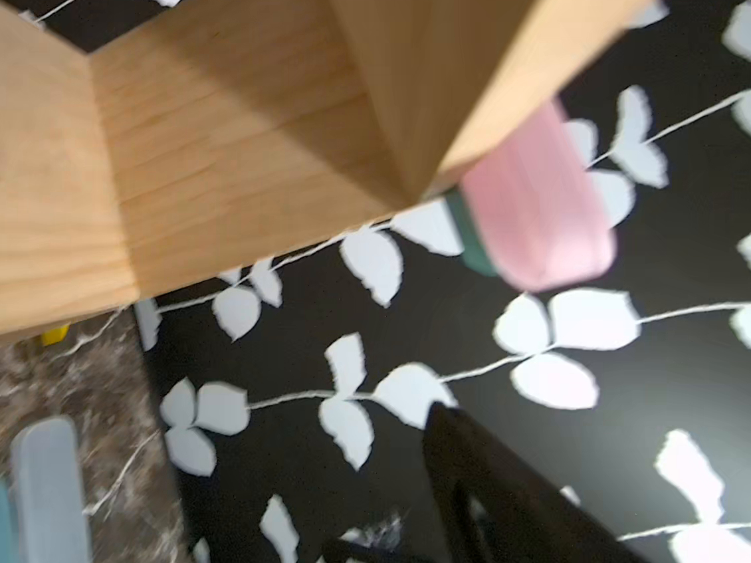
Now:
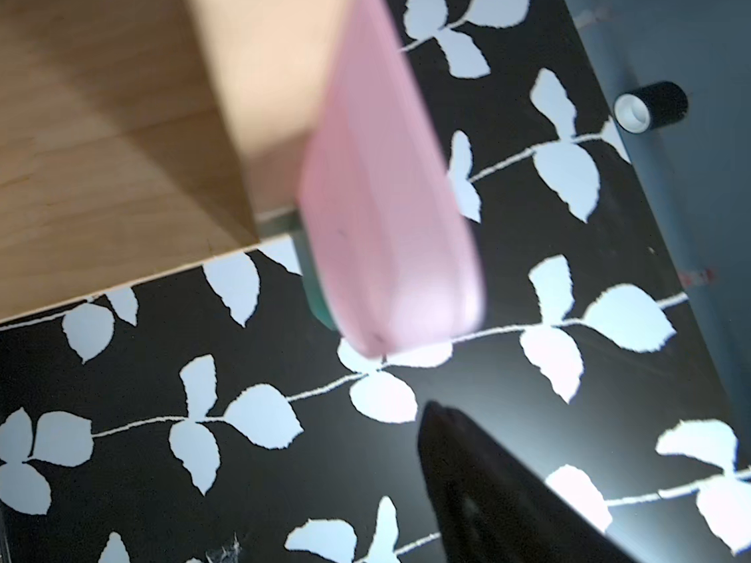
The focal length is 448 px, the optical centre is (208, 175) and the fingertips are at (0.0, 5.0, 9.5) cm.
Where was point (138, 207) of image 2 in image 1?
[300, 185]
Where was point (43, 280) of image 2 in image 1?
[232, 247]
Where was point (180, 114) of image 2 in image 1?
[328, 104]
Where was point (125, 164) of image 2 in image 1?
[285, 151]
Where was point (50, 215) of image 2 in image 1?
[230, 196]
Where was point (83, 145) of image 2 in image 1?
[248, 139]
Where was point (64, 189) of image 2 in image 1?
[237, 174]
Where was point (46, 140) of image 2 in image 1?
[218, 138]
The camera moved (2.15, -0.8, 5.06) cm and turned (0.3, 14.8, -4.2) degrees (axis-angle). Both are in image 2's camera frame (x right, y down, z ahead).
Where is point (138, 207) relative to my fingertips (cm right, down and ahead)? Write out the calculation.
Same point in image 1: (300, 185)
Lens distortion: small
Corrected for the turn = (300, 185) rotated by (-0.3, -14.8, 4.2) degrees = (182, 190)
Shift in x = 182 - 138 = 44 px
Pixels from centre = 182 - 208 = -26 px
Depth = (focal length · move right - pixels from centre · move ahead) / shift = (448 · 2.15 - (-26) · 5.06) / 44 = (963.2 - (-131.56)) / 44 = 1094.76 / 44 = 24.9 cm
Right of the camera ≈ -3.9 cm
Down from the camera ≈ 1.6 cm
Offset = (right, down, depth) - fingertips = (-3.9, 1.6, 24.9) - (0.0, 5.0, 9.5) = (-3.9, -3.4, 15.4) cm
Would the fingertips close on that exact spot? no
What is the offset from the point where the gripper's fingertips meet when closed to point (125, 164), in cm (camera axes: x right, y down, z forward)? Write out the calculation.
Same point in image 1: (285, 151)
Lens distortion: small
Corrected for the turn = (285, 151) rotated by (-0.3, -14.8, 4.2) degrees = (170, 155)
Shift in x = 170 - 125 = 45 px
Pixels from centre = 170 - 208 = -38 px
Depth = (focal length · move right - pixels from centre · move ahead) / shift = (448 · 2.15 - (-38) · 5.06) / 45 = (963.2 - (-192.28)) / 45 = 1155.48 / 45 = 25.7 cm
Right of the camera = (x - centre x) · depth / focal length = (125 - 208) · 25.7 / 448 = -4.8 cm
Down from the camera = (y - centre y) · depth / focal length = (164 - 175) · 25.7 / 448 = -0.6 cm
Offset = (right, down, depth) - fingertips = (-4.8, -0.6, 25.7) - (0.0, 5.0, 9.5) = (-4.8, -5.6, 16.2) cm
Would the fingertips close on that exact spot? no
